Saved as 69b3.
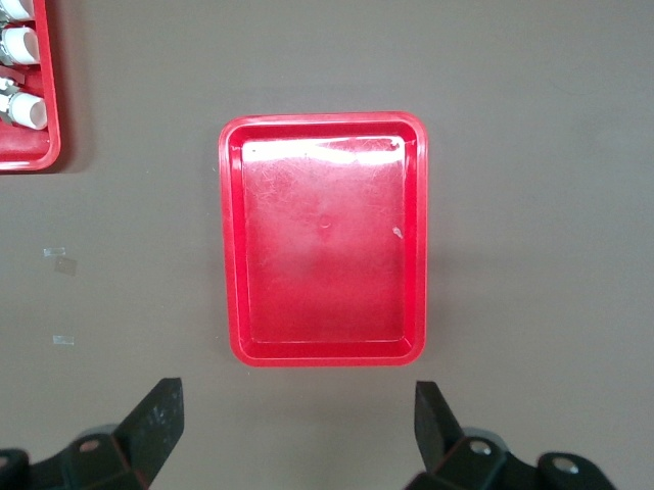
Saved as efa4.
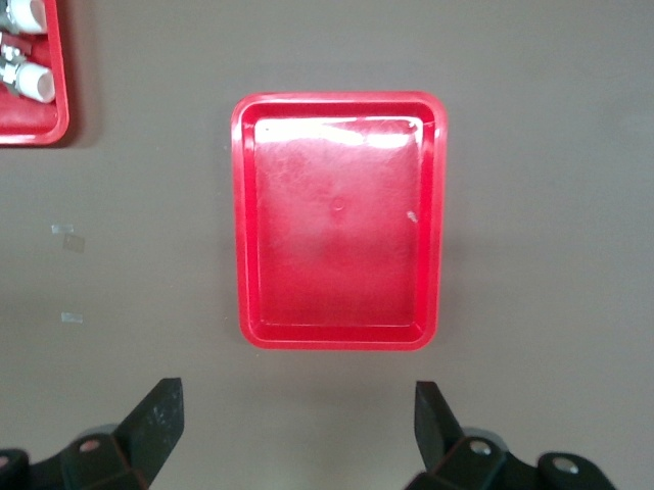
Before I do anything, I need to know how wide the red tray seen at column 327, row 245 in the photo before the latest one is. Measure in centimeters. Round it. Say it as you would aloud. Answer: Twenty-six centimetres.
